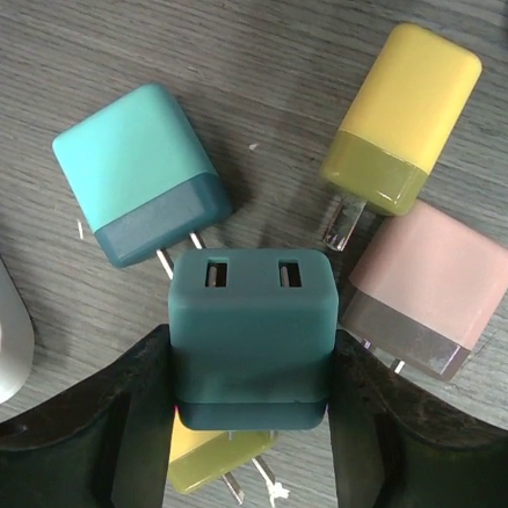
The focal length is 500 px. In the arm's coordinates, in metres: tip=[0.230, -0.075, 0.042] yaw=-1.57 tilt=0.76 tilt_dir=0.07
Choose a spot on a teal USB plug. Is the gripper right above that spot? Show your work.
Teal USB plug: pixel (252, 296)
Going straight down, the gripper lands at: (248, 341)
Gap right in the picture: about 0.003 m
Gap up in the picture: about 0.018 m
Picture right, in the arm's axes = (cos(yaw), sin(yaw)) = (cos(-1.57), sin(-1.57)) = (0.001, -1.000)
Picture up, in the arm's axes = (-sin(yaw), cos(yaw)) = (1.000, 0.001)
Move = gap right * picture right + gap up * picture up = 0.003 * (0.001, -1.000) + 0.018 * (1.000, 0.001) = (0.018, -0.003) m
New position = tip + move = (0.230, -0.075) + (0.018, -0.003) = (0.248, -0.078) m
Length of the move = sqrt(0.018^2 + (-0.003)^2) = 0.018 m
Lined up (within 0.02 m)? 0.018 < 0.02, so yes
